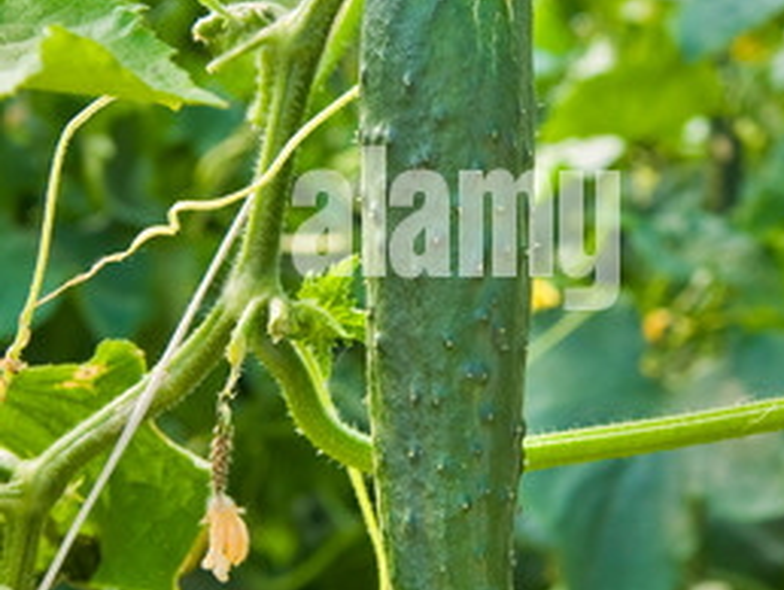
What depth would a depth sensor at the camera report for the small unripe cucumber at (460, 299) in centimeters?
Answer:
56.1
